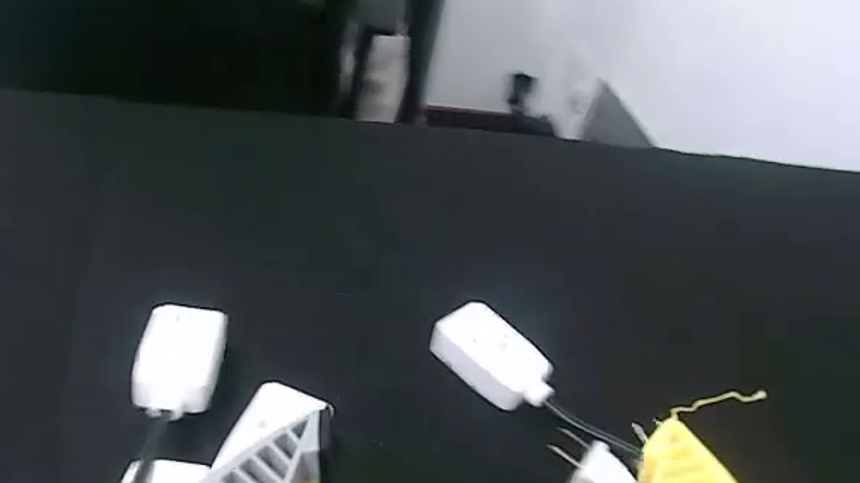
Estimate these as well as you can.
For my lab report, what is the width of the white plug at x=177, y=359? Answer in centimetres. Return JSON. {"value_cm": 3.3}
